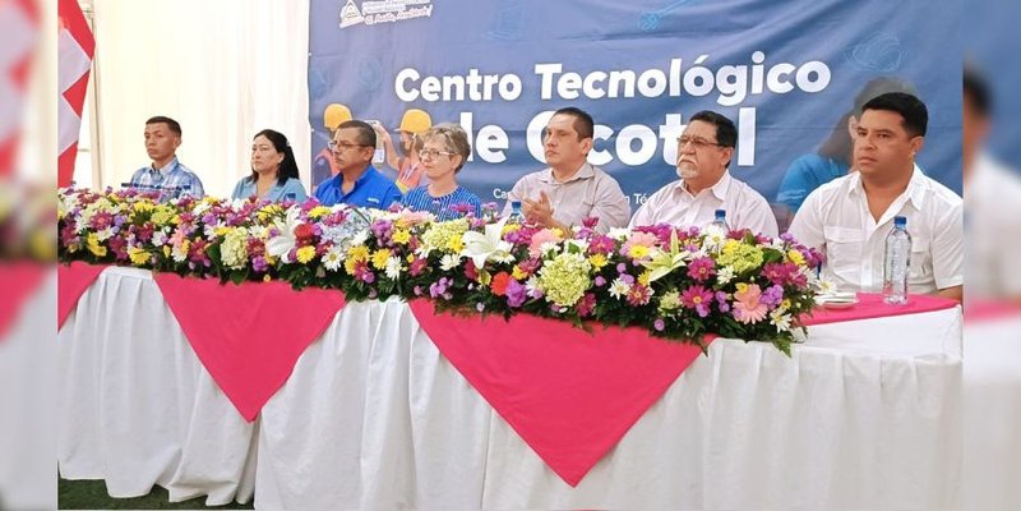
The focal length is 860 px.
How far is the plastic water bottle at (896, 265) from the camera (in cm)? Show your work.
Edges: (900, 215), (893, 304)
Actual size ≈ 27.9 cm
Size in pixels = √((900 − 893)² + (304 − 215)²) = 89 px
Distance = focal length × actual size ÷ size in pixels = 860 × 27.9 ÷ 89 = 269.6 cm
